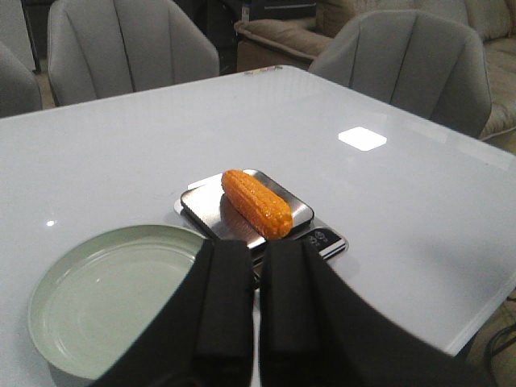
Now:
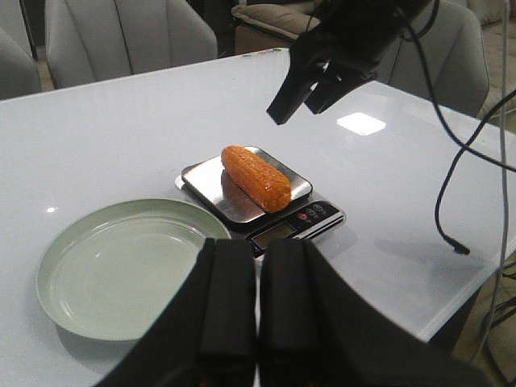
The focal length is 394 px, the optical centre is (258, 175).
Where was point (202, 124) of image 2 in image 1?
[203, 144]
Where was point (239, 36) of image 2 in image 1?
[241, 52]
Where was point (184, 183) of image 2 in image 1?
[183, 208]
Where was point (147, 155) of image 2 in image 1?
[147, 176]
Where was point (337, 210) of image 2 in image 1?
[339, 238]
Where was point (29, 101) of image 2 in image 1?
[29, 119]
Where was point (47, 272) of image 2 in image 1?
[40, 303]
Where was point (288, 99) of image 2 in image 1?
moved
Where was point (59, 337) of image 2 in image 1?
[51, 373]
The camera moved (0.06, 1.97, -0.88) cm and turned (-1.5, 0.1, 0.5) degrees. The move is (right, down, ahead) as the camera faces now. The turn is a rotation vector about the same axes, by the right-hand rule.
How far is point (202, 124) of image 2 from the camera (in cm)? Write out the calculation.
In image 1: (203, 144)
Lens distortion: small
With the camera's turn undone = (203, 144) rotated by (1.5, -0.1, -0.5) degrees = (202, 134)
Parallax in y = 134 - 124 = 10 px
Pixels from centre = 134 - 175 = -41 px
Depth = (focal length * move down - pixels from centre * move ahead) / parallax = (394 * 1.97 - (-41) * (-0.88)) / 10 = (776.18 - 36.08) / 10 = 740.1 / 10 = 74.0 cm
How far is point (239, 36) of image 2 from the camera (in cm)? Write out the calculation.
In image 1: (241, 52)
Lens distortion: small
With the camera's turn undone = (241, 52) rotated by (1.5, -0.1, -0.5) degrees = (239, 41)
Parallax in y = 41 - 36 = 5 px, too small to triangulate
Depth ≈ 201.9 cm
